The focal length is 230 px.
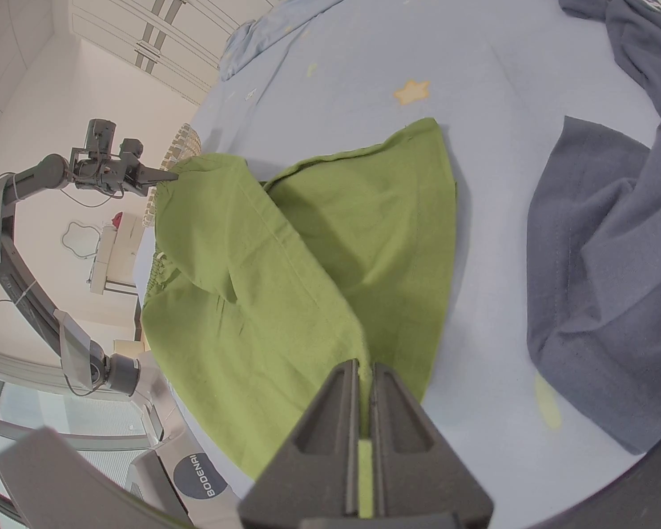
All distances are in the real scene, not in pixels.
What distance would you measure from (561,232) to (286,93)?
39.3 centimetres

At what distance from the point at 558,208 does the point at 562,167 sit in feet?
0.09

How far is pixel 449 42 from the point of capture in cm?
14.2

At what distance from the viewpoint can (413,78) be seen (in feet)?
0.53

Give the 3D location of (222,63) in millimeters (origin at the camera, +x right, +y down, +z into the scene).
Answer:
(-515, -876, 771)

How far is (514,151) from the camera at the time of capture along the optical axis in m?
0.10

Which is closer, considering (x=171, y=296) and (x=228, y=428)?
(x=228, y=428)

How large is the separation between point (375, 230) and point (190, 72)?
222.0 centimetres

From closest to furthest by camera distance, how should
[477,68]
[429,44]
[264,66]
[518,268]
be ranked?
[518,268] < [477,68] < [429,44] < [264,66]

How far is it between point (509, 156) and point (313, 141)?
18.6 cm

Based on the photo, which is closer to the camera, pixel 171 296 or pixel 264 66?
pixel 171 296

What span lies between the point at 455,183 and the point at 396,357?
0.10 metres

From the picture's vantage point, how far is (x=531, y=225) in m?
0.09

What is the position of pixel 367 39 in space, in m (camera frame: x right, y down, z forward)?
(0.040, -0.297, 0.221)

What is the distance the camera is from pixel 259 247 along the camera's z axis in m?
0.15

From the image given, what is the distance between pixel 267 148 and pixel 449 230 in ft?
0.88

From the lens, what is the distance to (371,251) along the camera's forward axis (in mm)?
133

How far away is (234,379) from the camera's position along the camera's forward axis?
19.6 centimetres

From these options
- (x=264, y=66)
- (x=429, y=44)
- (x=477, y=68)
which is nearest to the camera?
(x=477, y=68)

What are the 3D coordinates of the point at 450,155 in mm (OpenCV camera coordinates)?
(76, -70, 126)

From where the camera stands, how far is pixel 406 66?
0.552 ft

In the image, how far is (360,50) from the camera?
0.728 feet

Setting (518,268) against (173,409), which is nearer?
(518,268)
